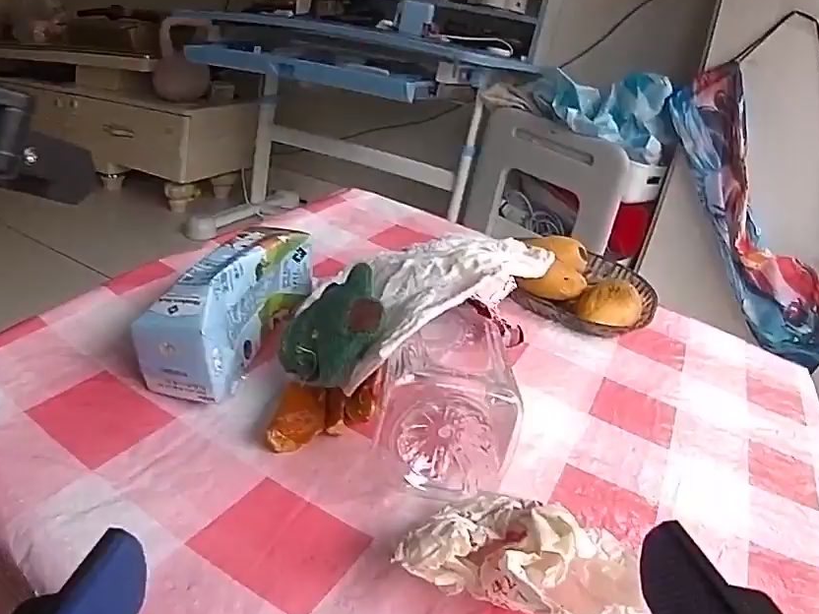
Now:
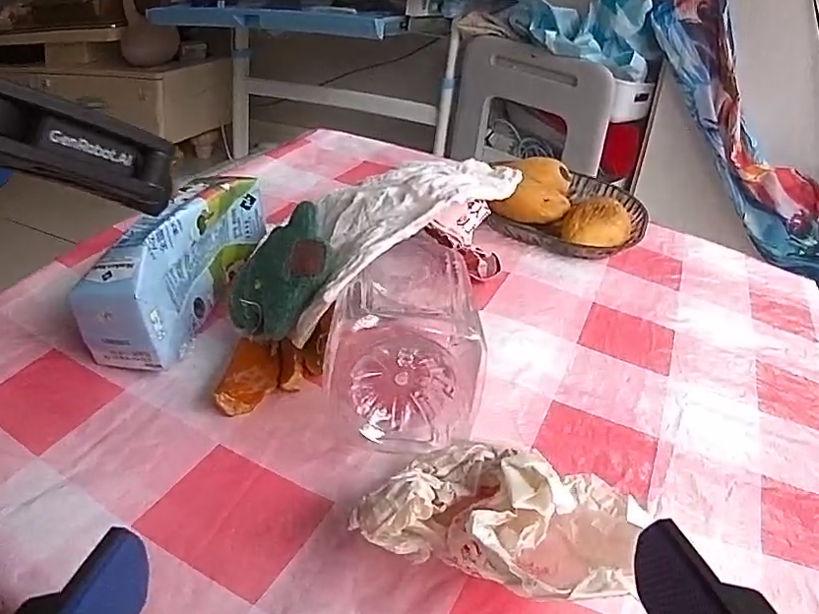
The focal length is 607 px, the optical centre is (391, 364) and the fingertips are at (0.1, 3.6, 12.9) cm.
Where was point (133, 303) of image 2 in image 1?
[198, 339]
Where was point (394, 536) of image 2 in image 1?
[433, 570]
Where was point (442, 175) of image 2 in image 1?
[485, 251]
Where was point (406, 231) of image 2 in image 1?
[454, 300]
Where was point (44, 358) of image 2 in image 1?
[96, 379]
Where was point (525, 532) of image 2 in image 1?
[548, 572]
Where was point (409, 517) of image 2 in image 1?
[449, 552]
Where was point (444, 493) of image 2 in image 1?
[478, 535]
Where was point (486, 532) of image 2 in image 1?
[518, 569]
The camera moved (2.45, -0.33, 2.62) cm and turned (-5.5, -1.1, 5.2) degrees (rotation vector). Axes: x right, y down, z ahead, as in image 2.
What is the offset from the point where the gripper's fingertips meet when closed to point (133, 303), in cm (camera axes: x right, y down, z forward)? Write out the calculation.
Match in image 1: (198, 339)
Lens distortion: too large to triangulate
Depth ≈ 24.1 cm
Right of the camera ≈ -11.0 cm
Down from the camera ≈ -2.6 cm
From the fingertips = (right, down, depth) − fingertips = (-11.0, -2.6, 24.1) − (0.1, 3.6, 12.9) = (-11.1, -6.2, 11.2) cm
Is that point where the fingertips would close? no
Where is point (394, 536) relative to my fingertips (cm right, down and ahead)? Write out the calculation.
Match in image 1: (433, 570)
Lens distortion: small
With the camera's turn undone = (433, 570) rotated by (5.5, 1.1, -5.2) degrees = (459, 502)
Parallax in x = 459 − 394 = 65 px
Pixels from centre = 459 − 391 = 68 px
Depth = (focal length × move right − pixels from centre × move ahead) / parallax = (607 × 2.45 − 68 × 2.62) / 65 = (1487.15 − 178.16) / 65 = 1308.99 / 65 = 20.1 cm
Right of the camera ≈ 0.1 cm
Down from the camera ≈ 5.9 cm
From the fingertips = (right, down, depth) − fingertips = (0.1, 5.9, 20.1) − (0.1, 3.6, 12.9) = (0.0, 2.3, 7.2) cm
Is that point where the fingertips would close? no
